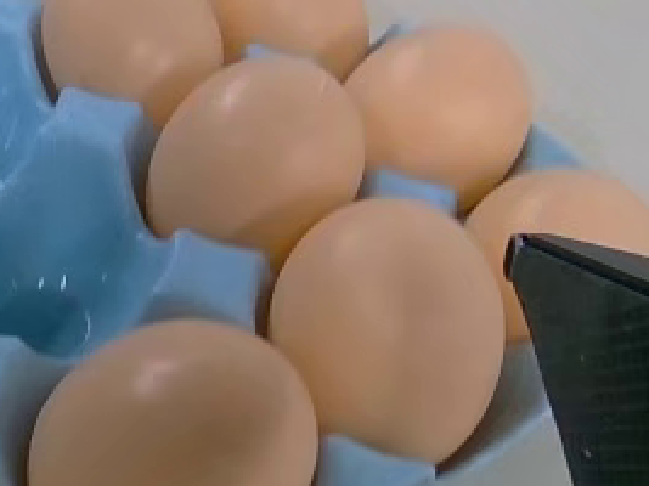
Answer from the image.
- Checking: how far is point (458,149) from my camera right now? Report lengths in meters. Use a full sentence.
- In camera coordinates, point (458,149) has a depth of 0.207 meters.
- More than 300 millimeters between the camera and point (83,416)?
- No.
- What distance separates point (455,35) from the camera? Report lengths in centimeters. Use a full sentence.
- Point (455,35) appears at a camera distance of 22.1 centimeters.
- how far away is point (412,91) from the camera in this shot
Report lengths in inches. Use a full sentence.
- The depth of point (412,91) is 8.1 inches.
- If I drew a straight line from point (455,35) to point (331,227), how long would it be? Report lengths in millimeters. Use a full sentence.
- The Euclidean distance from point (455,35) to point (331,227) measures 76 millimeters.
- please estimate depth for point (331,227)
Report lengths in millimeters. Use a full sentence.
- The camera is separated from point (331,227) by 166 millimeters.
